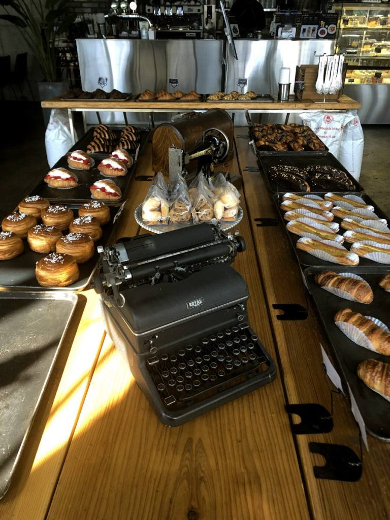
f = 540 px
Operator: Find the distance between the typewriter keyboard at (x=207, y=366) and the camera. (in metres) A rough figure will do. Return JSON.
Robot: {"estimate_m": 1.2}
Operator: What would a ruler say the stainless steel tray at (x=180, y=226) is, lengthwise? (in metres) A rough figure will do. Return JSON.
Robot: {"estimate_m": 0.3}
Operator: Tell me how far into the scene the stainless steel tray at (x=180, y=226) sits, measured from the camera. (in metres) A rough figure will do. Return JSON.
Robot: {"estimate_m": 1.6}
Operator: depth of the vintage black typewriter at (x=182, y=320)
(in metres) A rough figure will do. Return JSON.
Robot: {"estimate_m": 1.1}
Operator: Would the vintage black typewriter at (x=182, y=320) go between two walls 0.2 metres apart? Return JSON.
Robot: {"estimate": false}
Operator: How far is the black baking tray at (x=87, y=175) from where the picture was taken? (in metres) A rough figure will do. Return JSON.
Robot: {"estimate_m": 2.1}
